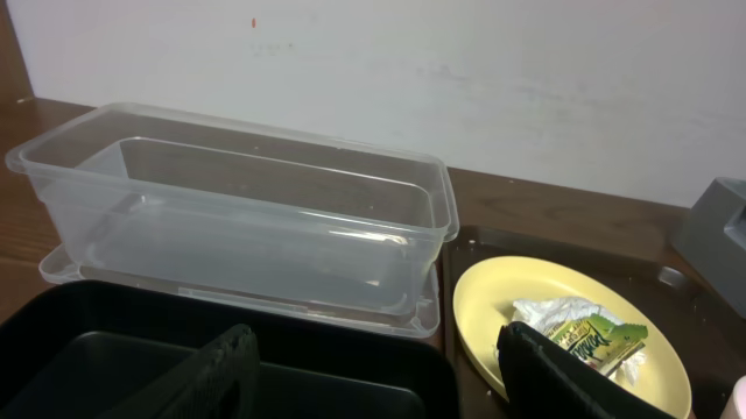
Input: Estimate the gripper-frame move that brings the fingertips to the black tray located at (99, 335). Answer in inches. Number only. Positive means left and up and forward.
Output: [7.6, -4.8, 4.9]
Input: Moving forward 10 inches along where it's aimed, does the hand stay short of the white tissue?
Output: no
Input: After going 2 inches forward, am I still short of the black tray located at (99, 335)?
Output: yes
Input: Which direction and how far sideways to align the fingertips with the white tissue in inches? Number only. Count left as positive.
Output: -5.6
